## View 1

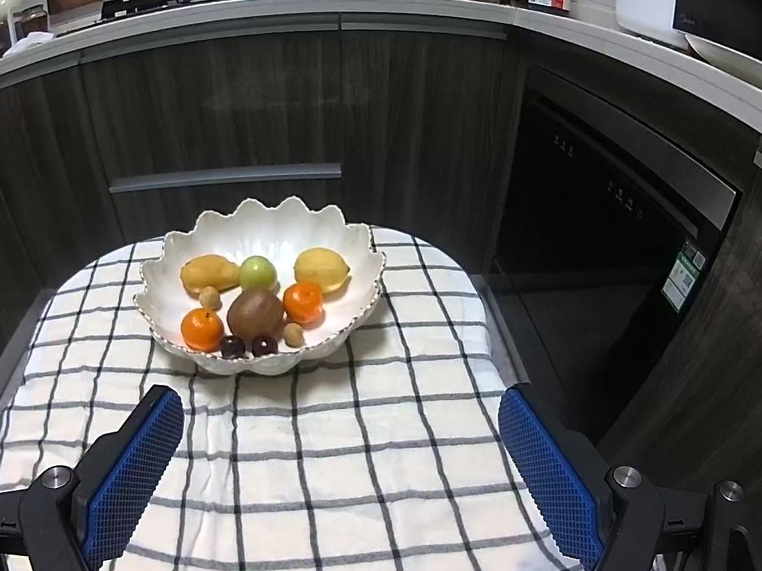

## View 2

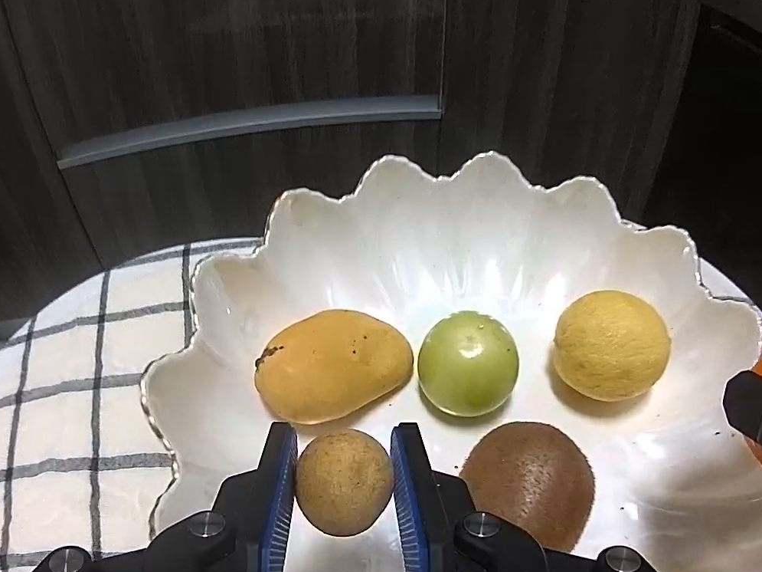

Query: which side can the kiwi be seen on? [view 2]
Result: Right
